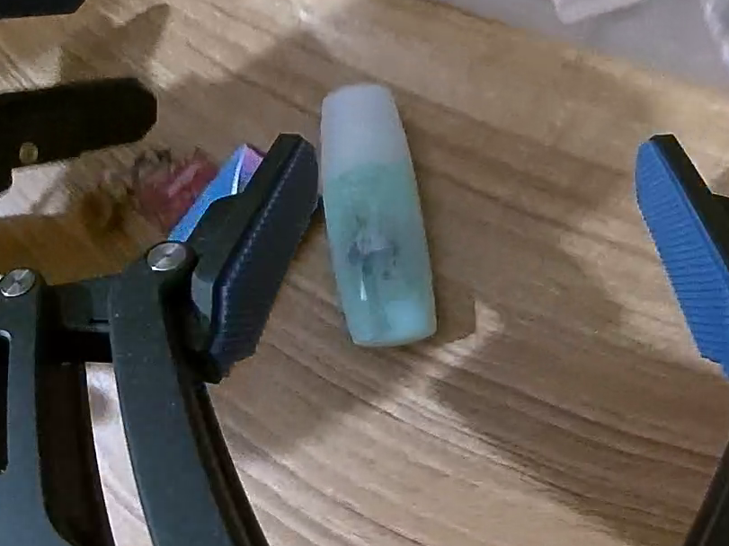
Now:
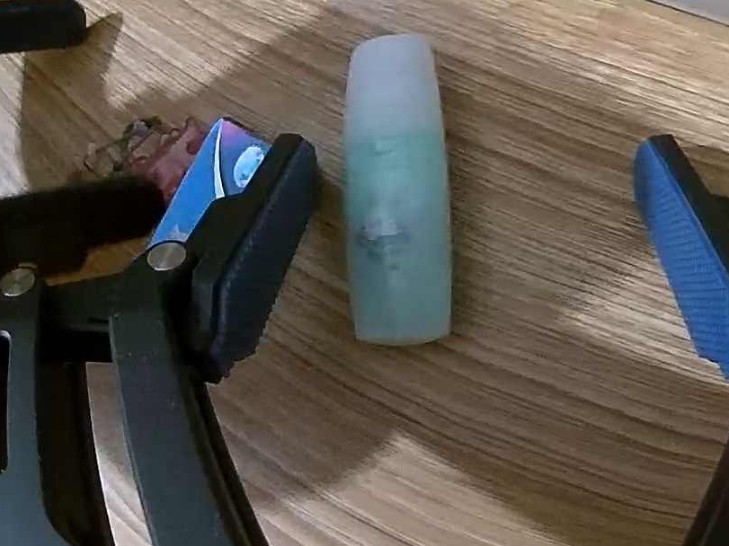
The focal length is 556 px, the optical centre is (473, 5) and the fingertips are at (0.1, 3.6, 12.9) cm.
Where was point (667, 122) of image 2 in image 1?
[619, 162]
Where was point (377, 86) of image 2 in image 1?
[353, 130]
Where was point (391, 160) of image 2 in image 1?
[376, 190]
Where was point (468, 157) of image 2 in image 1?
[444, 188]
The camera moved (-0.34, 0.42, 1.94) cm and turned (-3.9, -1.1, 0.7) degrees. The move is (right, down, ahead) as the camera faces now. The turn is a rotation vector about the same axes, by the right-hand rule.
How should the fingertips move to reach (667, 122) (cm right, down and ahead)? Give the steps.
Same point in image 1: (619, 162)
Lens distortion: too large to triangulate
Depth by eye ≈ 12.9 cm
Right of the camera ≈ 4.8 cm
Down from the camera ≈ 2.9 cm
From the fingertips = (right, down, depth) − fingertips = (4.8, 2.9, 12.9) − (0.1, 3.6, 12.9) = (4.7, -0.7, 0.0) cm
Would the fingertips close on that exact spot? maybe
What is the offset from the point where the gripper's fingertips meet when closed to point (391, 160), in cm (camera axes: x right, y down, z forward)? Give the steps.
Same point in image 1: (376, 190)
Lens distortion: too large to triangulate
Depth by eye ≈ 11.6 cm
Right of the camera ≈ -1.8 cm
Down from the camera ≈ 3.4 cm
From the fingertips = (right, down, depth) − fingertips = (-1.8, 3.4, 11.6) − (0.1, 3.6, 12.9) = (-1.9, -0.2, -1.3) cm
Would the fingertips close on that exact spot? yes
